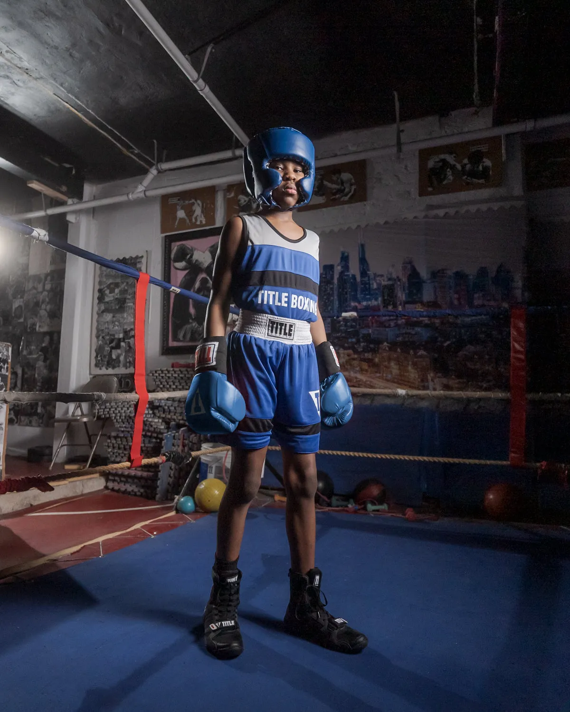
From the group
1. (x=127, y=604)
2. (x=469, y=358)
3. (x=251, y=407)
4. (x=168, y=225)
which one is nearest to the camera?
(x=251, y=407)

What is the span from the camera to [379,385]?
12.5 ft

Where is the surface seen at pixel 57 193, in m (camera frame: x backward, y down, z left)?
(-5.33, -1.98, 2.77)

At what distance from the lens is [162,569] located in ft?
6.15

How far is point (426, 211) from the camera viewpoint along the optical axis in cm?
389

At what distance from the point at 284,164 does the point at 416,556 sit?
1.82 metres

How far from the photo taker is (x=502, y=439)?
318 centimetres

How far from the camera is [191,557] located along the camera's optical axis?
80.2 inches

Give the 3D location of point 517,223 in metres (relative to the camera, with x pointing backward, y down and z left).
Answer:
(-3.51, -1.06, -1.86)

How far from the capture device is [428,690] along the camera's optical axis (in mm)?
1062

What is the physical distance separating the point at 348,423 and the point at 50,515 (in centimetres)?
231

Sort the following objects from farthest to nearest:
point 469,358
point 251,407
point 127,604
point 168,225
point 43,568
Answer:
point 168,225
point 469,358
point 43,568
point 127,604
point 251,407

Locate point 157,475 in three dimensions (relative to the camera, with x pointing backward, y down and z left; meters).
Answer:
(-3.81, 1.04, 1.11)

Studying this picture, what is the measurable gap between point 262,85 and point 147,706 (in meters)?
4.24

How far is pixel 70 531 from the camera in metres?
2.65

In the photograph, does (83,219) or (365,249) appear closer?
(365,249)

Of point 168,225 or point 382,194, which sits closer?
point 382,194

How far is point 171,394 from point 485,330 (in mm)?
2533

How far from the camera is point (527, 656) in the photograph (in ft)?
4.02

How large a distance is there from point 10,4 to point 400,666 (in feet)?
14.7

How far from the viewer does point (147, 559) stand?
2008 mm

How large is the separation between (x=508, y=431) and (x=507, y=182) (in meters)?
2.05

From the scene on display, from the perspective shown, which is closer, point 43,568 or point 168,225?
point 43,568
